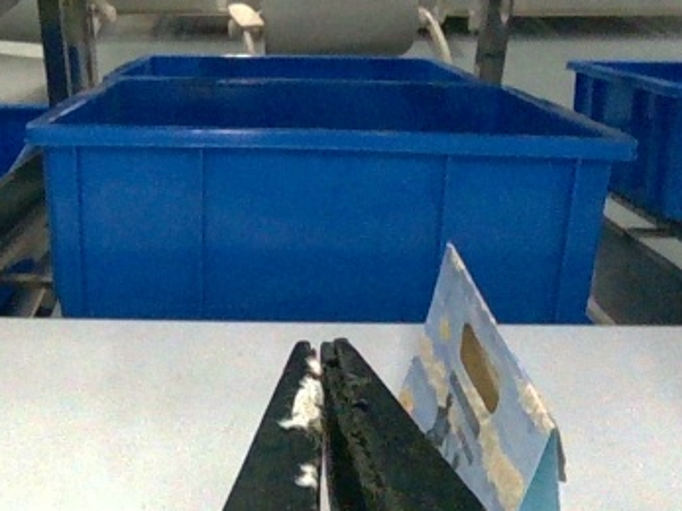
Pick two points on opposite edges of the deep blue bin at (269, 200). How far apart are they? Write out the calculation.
True size ≈ 43.8 cm
Opposite edges: (48, 196), (602, 207)
Size in the image = √((602 − 48)² + (207 − 196)²) = 554 px
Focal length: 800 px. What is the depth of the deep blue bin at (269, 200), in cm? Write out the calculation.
Depth = focal length × true size / size in the image = 800 × 43.8 / 554 = 63.2 cm
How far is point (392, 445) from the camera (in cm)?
7.9
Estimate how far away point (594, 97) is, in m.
1.132
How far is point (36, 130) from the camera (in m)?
0.613
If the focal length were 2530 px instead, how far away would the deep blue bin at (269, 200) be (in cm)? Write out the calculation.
Depth = focal length × true size / size in the image = 2530 × 43.8 / 554 = 200.0 cm
